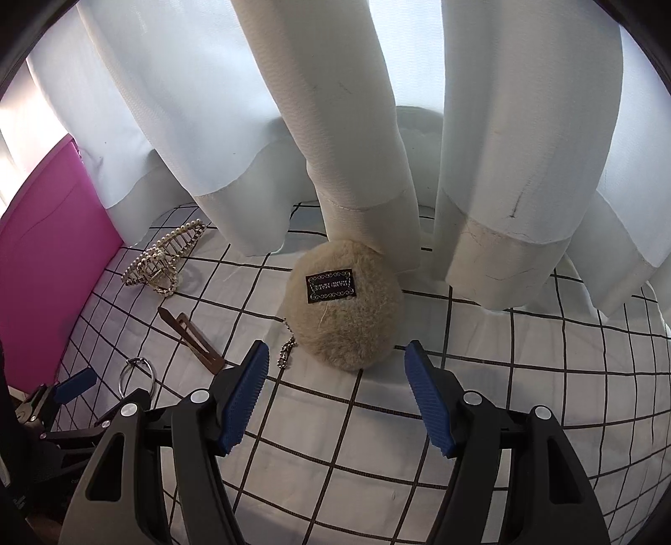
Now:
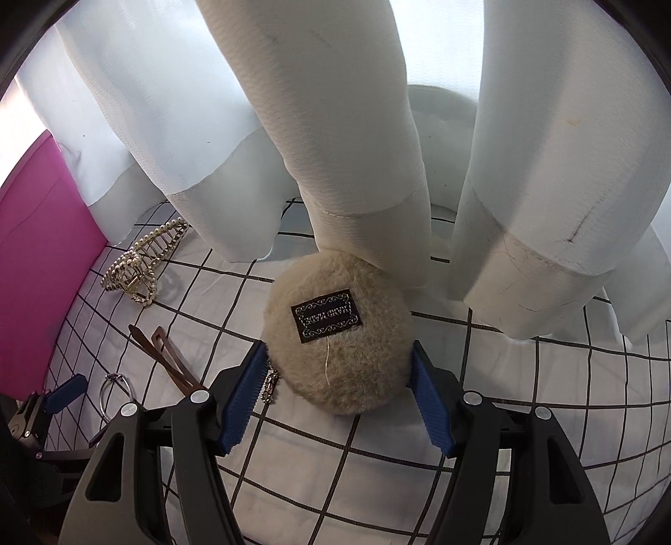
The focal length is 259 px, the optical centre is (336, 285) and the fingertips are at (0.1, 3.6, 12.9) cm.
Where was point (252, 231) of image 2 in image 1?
[266, 229]
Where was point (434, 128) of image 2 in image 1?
[416, 141]
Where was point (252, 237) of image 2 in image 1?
[266, 235]
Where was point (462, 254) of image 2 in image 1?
[441, 242]
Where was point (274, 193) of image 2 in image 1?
[285, 197]
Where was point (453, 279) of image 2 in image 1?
[436, 263]
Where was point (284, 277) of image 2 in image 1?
[300, 261]
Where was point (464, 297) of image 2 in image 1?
[444, 277]
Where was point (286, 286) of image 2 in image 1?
[301, 266]
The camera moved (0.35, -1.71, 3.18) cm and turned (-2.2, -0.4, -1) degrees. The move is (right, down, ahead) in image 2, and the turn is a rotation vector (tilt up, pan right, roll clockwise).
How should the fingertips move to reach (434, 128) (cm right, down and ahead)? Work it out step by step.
Same point in image 1: (416, 141)
Lens distortion: too large to triangulate
Depth ≈ 12.8 cm
Right of the camera ≈ 5.9 cm
Down from the camera ≈ -9.5 cm
From the fingertips = (right, down, depth) - fingertips = (5.9, -9.5, 12.8) - (0.1, 3.6, 12.9) = (5.8, -13.1, -0.1) cm
Would closing now pinch that exact spot? no
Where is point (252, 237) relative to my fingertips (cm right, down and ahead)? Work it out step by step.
Same point in image 1: (266, 235)
Lens distortion: too large to triangulate
Depth ≈ 15.9 cm
Right of the camera ≈ -5.5 cm
Down from the camera ≈ -3.1 cm
From the fingertips = (right, down, depth) - fingertips = (-5.5, -3.1, 15.9) - (0.1, 3.6, 12.9) = (-5.6, -6.7, 3.0) cm
Would closing now pinch that exact spot? no
